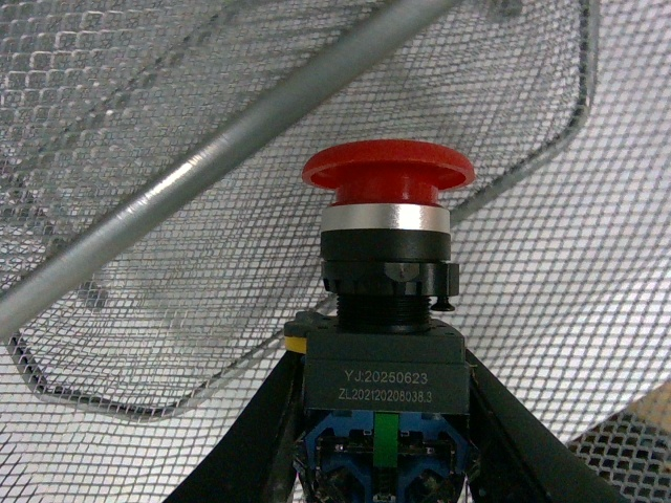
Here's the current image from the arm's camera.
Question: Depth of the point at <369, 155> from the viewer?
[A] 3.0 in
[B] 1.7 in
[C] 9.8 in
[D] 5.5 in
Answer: [A]

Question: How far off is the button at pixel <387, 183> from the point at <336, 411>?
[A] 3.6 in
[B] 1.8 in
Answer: [B]

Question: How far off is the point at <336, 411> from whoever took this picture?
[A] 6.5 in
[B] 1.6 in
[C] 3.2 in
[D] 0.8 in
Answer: [C]

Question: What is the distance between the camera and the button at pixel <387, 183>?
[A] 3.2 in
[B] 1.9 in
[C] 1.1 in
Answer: [A]

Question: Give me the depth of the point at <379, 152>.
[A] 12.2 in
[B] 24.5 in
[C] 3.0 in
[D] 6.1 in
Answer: [C]

